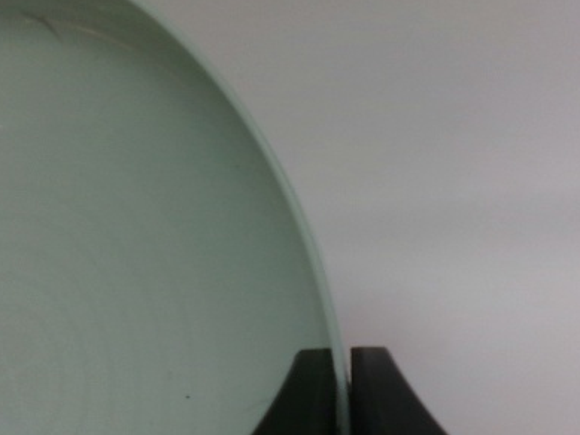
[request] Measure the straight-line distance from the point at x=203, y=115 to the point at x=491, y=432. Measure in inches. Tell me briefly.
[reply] I get 9.1 inches.
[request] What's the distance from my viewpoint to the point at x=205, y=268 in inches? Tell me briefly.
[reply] Looks like 5.3 inches.
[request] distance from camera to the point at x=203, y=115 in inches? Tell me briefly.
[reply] Maybe 5.4 inches.
